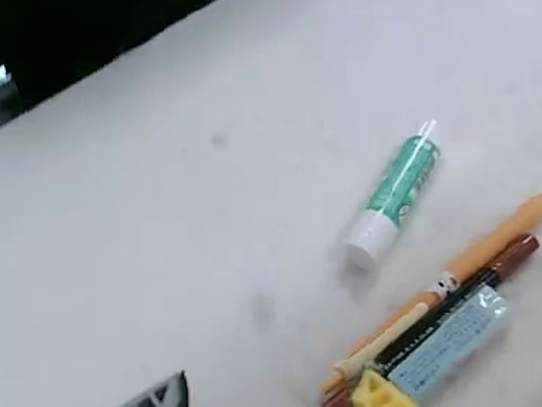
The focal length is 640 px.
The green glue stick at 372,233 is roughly 1.8 centimetres across.
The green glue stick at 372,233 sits 29.8 centimetres from the camera.
